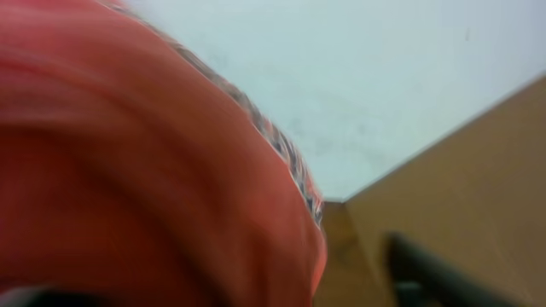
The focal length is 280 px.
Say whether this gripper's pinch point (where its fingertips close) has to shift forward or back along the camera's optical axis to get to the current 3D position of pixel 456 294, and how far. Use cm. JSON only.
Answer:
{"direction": "back", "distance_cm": 3.7}

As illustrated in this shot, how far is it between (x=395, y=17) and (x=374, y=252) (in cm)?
36.5

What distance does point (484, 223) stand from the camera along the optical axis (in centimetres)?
35.0

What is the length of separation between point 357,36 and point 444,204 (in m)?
0.295

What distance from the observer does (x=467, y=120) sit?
37.0 centimetres

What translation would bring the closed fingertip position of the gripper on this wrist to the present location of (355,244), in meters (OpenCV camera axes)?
(0.138, 0.115, 0.353)

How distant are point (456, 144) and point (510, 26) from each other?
17.1 centimetres

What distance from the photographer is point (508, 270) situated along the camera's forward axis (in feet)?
1.084

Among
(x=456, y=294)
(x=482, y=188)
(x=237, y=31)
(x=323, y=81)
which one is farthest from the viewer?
(x=482, y=188)

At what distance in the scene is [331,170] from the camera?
1.308 ft

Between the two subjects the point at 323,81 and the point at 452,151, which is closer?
the point at 323,81

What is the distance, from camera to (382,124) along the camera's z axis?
33.1cm

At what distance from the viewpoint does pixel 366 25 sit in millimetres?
202

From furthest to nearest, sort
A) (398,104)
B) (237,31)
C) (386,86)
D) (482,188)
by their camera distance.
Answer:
(482,188), (398,104), (386,86), (237,31)

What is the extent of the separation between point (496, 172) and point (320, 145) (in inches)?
8.91

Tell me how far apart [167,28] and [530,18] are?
0.304 m

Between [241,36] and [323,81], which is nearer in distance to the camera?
[241,36]

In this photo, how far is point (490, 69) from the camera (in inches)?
11.47

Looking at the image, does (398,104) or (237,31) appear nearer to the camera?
(237,31)

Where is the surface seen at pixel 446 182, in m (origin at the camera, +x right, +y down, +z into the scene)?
(0.245, 0.042, 0.382)

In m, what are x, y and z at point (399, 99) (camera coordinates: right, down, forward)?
(0.139, -0.057, 0.296)

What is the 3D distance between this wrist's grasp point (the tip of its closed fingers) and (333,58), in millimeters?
176

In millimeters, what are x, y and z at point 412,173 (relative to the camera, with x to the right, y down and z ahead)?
(214, 32, 415)

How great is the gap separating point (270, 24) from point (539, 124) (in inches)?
13.54

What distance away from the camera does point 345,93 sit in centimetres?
26.4

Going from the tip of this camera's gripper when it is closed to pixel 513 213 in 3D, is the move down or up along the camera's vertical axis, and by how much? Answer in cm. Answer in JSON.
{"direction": "down", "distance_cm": 3.9}

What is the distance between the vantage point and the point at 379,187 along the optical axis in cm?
45.2
